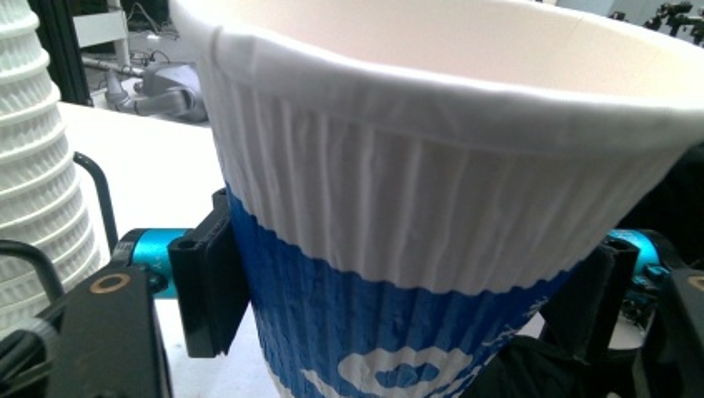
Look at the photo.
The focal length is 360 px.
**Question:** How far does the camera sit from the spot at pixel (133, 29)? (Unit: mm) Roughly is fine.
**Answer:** Roughly 3123mm

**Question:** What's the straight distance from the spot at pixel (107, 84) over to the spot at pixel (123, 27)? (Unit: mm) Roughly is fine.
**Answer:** Roughly 578mm

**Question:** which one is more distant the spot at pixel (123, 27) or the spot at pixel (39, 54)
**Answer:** The spot at pixel (123, 27)

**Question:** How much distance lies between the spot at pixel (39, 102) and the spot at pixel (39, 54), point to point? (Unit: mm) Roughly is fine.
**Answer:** Roughly 20mm

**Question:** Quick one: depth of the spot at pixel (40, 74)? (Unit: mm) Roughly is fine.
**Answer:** Roughly 148mm

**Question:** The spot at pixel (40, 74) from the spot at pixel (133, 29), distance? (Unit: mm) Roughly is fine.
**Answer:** Roughly 3746mm

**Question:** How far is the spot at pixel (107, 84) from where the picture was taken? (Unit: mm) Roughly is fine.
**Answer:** Roughly 1884mm

